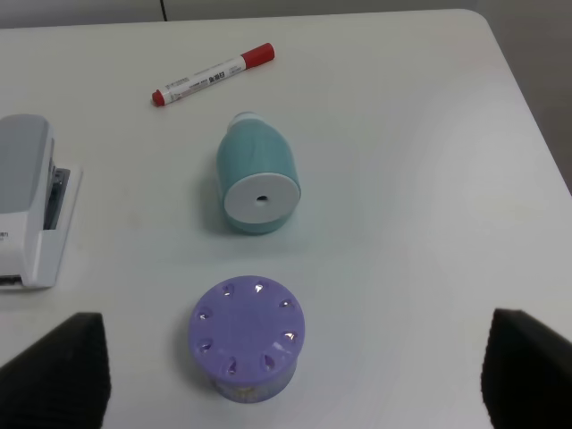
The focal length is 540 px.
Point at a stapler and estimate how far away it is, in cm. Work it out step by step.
Position in the image: (26, 215)
Edge pixels: (41, 116), (41, 288)
Size in pixels = 288 - 116 = 172 px
Actual size ≈ 13.6 cm
Distance from the camera = focal length * actual size / size in pixels = 540 * 13.6 / 172 = 42.7 cm
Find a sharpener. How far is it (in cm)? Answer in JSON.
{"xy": [257, 174], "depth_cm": 38.6}
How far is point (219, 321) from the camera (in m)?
0.353
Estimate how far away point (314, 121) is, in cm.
54.7
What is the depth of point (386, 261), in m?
0.443
